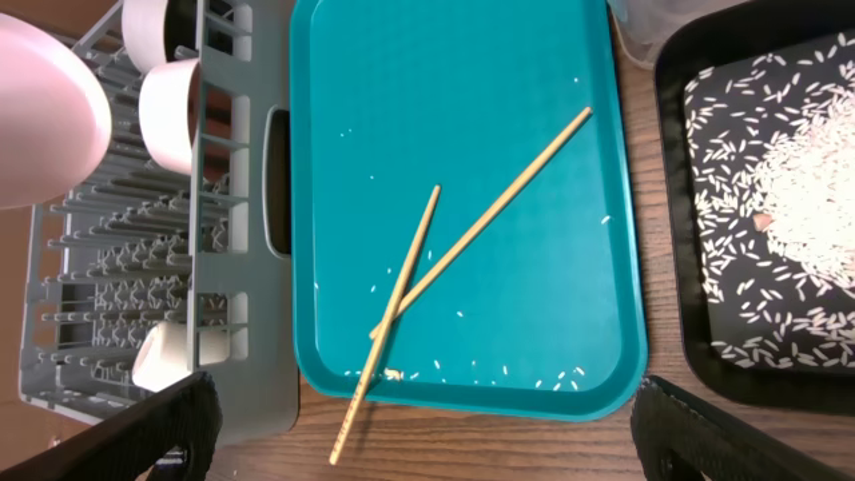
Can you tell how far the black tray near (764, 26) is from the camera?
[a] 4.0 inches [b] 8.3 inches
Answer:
[b] 8.3 inches
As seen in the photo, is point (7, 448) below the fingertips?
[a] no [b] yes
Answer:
[b] yes
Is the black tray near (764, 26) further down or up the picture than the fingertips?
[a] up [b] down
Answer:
[a] up
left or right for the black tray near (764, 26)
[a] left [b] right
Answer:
[b] right
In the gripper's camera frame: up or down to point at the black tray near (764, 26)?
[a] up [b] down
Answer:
[a] up
